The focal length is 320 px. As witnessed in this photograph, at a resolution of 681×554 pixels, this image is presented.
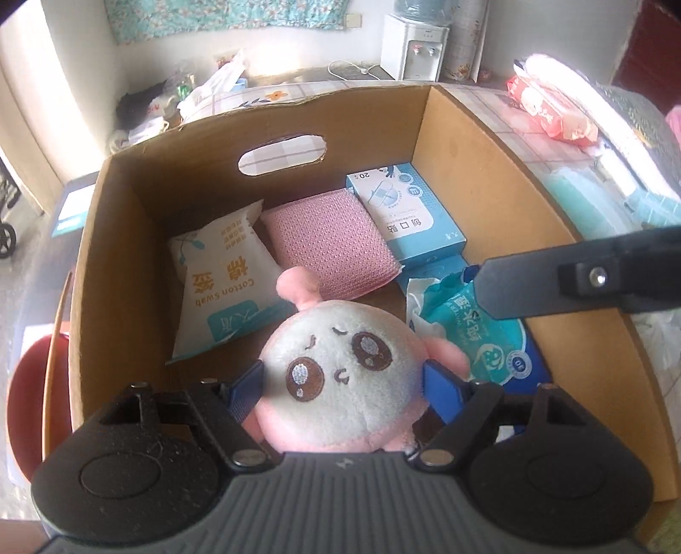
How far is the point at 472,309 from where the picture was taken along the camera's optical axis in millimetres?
206

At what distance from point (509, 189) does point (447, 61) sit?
1.830 m

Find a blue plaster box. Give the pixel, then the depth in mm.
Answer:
(404, 212), 272 mm

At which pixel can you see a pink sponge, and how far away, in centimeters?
[327,243], 24.0 centimeters

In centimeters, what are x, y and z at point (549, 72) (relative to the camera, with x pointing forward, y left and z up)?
(44.8, -44.0, 46.8)

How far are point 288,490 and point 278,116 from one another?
0.816 feet

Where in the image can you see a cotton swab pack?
(225, 290)

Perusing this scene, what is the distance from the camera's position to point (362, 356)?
123 millimetres

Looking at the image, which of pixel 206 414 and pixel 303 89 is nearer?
pixel 206 414

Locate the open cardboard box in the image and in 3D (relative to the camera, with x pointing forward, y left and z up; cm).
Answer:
(468, 141), at (21.8, -9.9, 11.9)

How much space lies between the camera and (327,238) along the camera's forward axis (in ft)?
0.796

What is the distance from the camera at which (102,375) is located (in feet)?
0.412

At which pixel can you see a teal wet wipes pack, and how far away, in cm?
[473,333], 19.9 cm

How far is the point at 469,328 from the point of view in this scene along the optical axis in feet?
0.656

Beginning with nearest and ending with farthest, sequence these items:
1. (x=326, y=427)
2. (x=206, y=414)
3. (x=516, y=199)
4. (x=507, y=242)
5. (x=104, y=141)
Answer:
(x=206, y=414) < (x=326, y=427) < (x=516, y=199) < (x=507, y=242) < (x=104, y=141)

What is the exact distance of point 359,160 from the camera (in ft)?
0.942

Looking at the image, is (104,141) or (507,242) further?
(104,141)

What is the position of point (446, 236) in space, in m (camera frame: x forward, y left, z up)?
(0.260, -0.089, 0.047)

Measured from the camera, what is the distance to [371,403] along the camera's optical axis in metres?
0.113

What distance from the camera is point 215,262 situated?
22.5 centimetres

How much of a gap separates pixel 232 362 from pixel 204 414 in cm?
16.4

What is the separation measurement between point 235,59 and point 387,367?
1.678m
